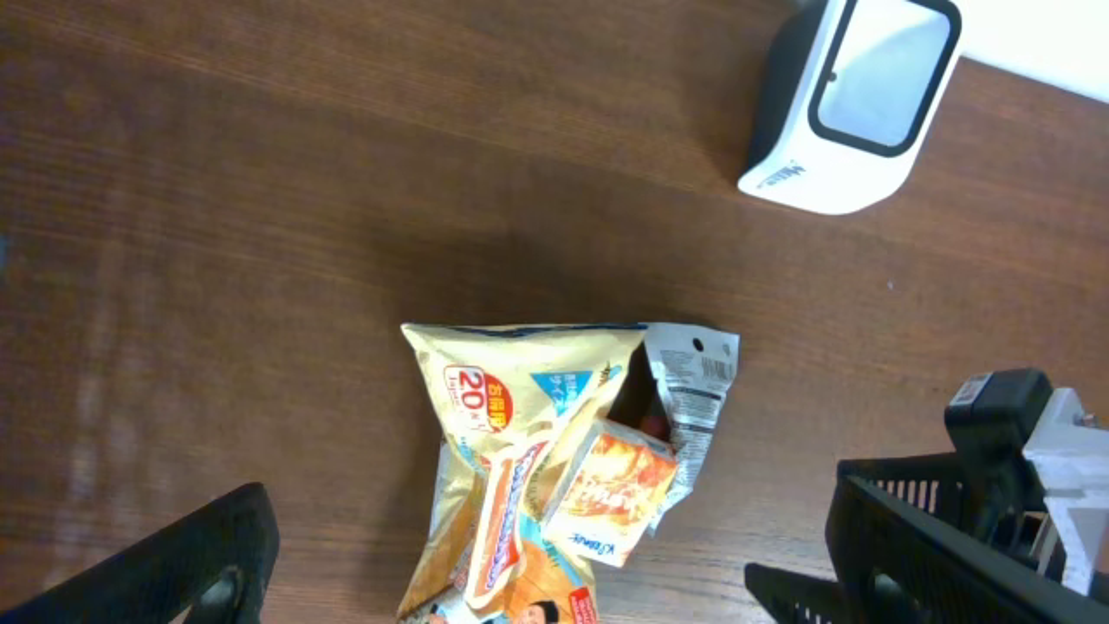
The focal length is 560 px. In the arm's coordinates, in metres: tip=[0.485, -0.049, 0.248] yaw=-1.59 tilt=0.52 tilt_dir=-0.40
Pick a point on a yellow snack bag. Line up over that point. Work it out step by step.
Yellow snack bag: at (522, 382)
Going straight down, the gripper lands at: (475, 391)
Error right in the picture ≈ 0.023 m
Error up in the picture ≈ 0.003 m
Picture right, in the arm's axes = (cos(yaw), sin(yaw)) = (cos(-1.59), sin(-1.59)) = (-0.019, -1.000)
Picture up, in the arm's axes = (-sin(yaw), cos(yaw)) = (1.000, -0.019)
Move = error right · picture right + error up · picture up = 0.023 · (-0.019, -1.000) + 0.003 · (1.000, -0.019) = (0.003, -0.023) m
Goal = tip + move = (0.485, -0.049) + (0.003, -0.023) = (0.488, -0.072) m
Length of the move = √(0.003² + (-0.023)²) = 0.023 m
Lined up already (within 0.02 m)? 0.023 ≥ 0.02, so no
